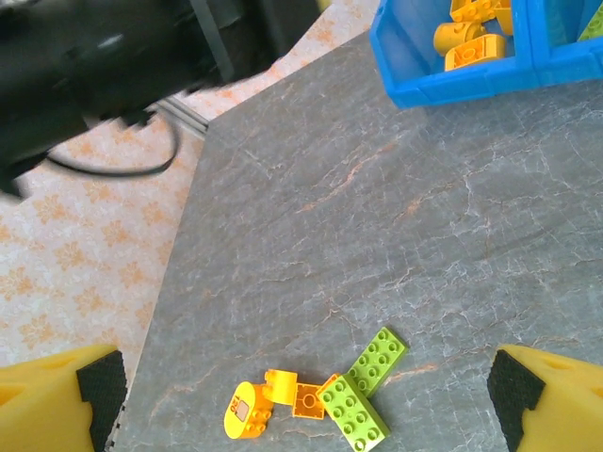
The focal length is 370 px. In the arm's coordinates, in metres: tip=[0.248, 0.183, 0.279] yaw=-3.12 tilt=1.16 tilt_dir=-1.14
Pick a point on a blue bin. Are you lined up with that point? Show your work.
Blue bin: pixel (545, 54)
Going straight down, the gripper lands at: (556, 416)
Error right in the image ≈ 0.089 m (as if seen from straight overhead; perspective puts the point's pixel left of the landing spot)
Error up in the image ≈ 0.263 m
Image right, in the arm's axes = (cos(yaw), sin(yaw)) = (cos(-3.12), sin(-3.12)) = (-1.000, -0.022)
Image up, in the arm's axes = (-sin(yaw), cos(yaw)) = (0.022, -1.000)
Move = error right × image right + error up × image up = 0.089 × (-1.000, -0.022) + 0.263 × (0.022, -1.000) = (-0.083, -0.265) m
New position = tip + move = (0.248, 0.183) + (-0.083, -0.265) = (0.165, -0.082) m
Length of the move = √((-0.083)² + (-0.265)²) = 0.278 m
Lined up (within 0.02 m)? 0.278 ≥ 0.02, so no
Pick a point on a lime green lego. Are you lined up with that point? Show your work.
Lime green lego: pixel (363, 427)
Going straight down, the gripper lands at: (556, 416)
Error right in the image ≈ -0.148 m
Error up in the image ≈ -0.004 m
Image right, in the arm's axes = (cos(yaw), sin(yaw)) = (cos(-3.12), sin(-3.12)) = (-1.000, -0.022)
Image up, in the arm's axes = (-sin(yaw), cos(yaw)) = (0.022, -1.000)
Move = error right × image right + error up × image up = -0.148 × (-1.000, -0.022) + (-0.004) × (0.022, -1.000) = (0.148, 0.007) m
New position = tip + move = (0.248, 0.183) + (0.148, 0.007) = (0.396, 0.190) m
Length of the move = √(0.148² + 0.007²) = 0.148 m
Lined up (within 0.02 m)? 0.148 ≥ 0.02, so no
